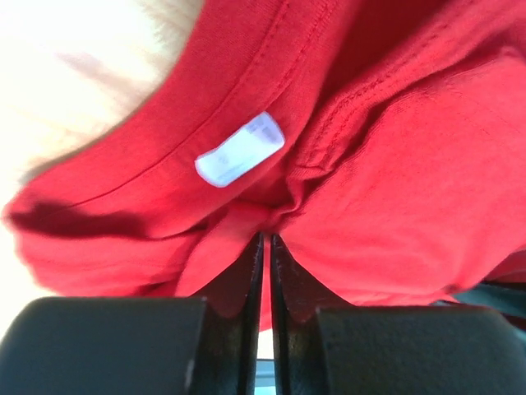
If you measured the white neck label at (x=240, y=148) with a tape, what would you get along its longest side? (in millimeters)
29 mm
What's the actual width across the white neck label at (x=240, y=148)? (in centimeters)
1.2 cm
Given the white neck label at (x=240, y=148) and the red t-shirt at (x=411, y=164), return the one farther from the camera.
The red t-shirt
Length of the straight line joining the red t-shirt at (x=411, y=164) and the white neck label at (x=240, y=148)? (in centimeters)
6.7 cm
